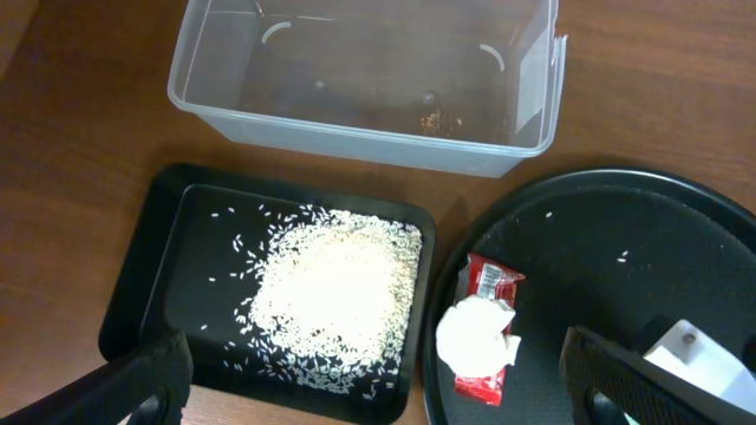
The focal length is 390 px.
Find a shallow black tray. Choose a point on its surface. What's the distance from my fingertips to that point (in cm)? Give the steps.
Where the fingertips would meet: pixel (375, 348), depth ≈ 9.5 cm
Shallow black tray: pixel (143, 283), depth ≈ 36.2 cm
Ahead = object depth - fingertip depth = 36.2 - 9.5 = 26.7 cm
Right of the fingertips ≈ -22.3 cm
Down from the fingertips ≈ 3.4 cm
Straight-line distance = sqrt(ahead^2 + right^2 + down^2) = sqrt(26.7^2 + (-22.3)^2 + 3.4^2) = 35.0 cm
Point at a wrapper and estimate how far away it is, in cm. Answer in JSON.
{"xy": [493, 281], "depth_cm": 32.8}
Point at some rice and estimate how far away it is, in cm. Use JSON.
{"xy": [332, 283], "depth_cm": 36.9}
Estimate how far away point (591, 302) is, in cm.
35.8
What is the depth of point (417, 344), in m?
0.353
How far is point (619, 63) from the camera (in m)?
0.418
